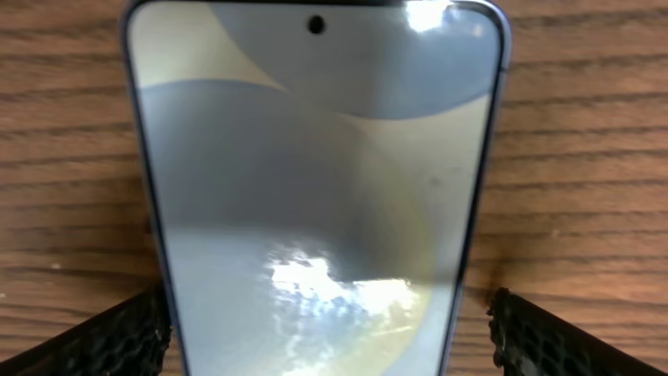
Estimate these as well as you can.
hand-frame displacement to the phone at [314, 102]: Left 0.00 metres, then up 0.06 metres, then back 0.00 metres
